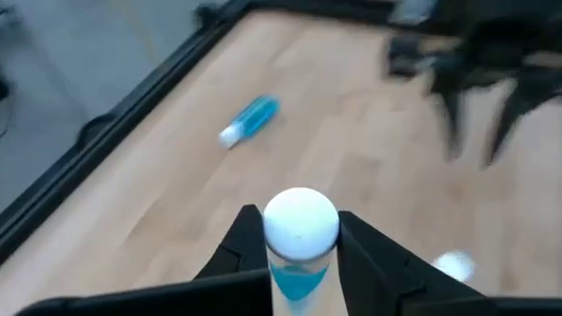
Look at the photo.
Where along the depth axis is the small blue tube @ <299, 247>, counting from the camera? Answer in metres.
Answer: approx. 0.078 metres
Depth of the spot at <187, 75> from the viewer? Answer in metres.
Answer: approx. 0.585 metres
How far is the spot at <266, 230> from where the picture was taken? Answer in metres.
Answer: approx. 0.103 metres
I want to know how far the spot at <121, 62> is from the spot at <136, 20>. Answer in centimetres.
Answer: approx. 53.5 centimetres
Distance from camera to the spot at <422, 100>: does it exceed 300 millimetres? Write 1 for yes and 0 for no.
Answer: 1
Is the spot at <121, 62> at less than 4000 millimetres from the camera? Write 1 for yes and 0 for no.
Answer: 1
